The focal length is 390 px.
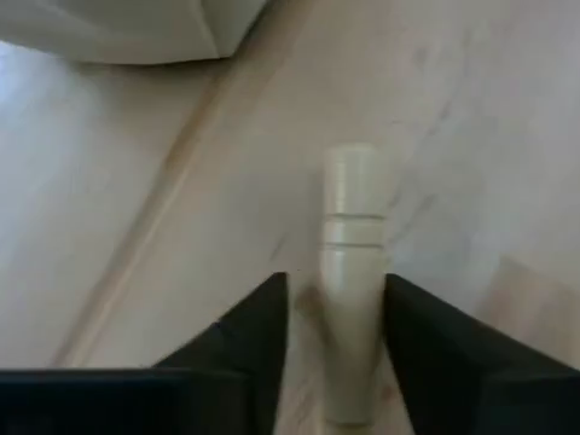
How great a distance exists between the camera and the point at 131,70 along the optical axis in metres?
0.126

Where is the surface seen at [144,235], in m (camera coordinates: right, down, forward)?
(-0.044, 0.005, 0.119)

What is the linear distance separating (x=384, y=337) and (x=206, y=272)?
0.178 feet

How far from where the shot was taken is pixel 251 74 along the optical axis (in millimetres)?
125

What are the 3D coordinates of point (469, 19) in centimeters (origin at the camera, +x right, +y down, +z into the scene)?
(5.9, -6.5, 12.6)

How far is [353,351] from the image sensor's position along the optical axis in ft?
0.317

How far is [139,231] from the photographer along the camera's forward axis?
0.390ft

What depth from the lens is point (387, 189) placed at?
118mm

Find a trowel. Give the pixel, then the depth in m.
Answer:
(351,284), 0.097 m

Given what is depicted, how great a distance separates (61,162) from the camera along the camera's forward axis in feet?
0.402

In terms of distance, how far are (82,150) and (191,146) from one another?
34mm

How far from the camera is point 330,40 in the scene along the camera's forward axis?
0.126m

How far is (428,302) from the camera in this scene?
0.275 ft

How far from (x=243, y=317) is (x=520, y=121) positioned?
4.14 inches

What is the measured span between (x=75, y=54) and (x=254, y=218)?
0.069m
